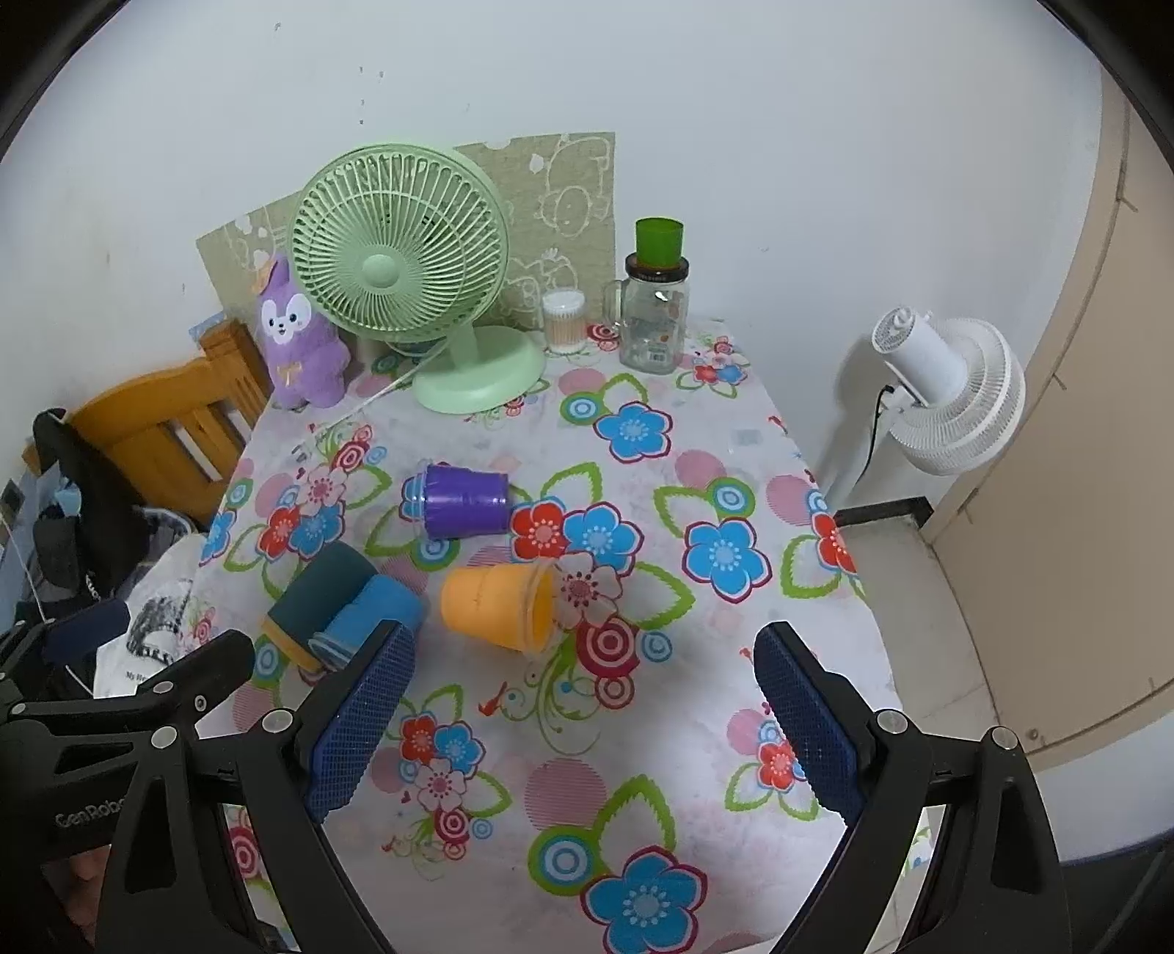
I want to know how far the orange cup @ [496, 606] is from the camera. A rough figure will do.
About 30 centimeters from the camera.
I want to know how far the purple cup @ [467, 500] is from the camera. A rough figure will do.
About 37 centimeters from the camera.
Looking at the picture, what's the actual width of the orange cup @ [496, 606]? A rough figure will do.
That'd be about 6 centimeters.
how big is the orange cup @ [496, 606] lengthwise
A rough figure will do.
It's 9 centimeters long.
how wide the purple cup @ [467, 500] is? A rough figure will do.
My estimate is 8 centimeters.
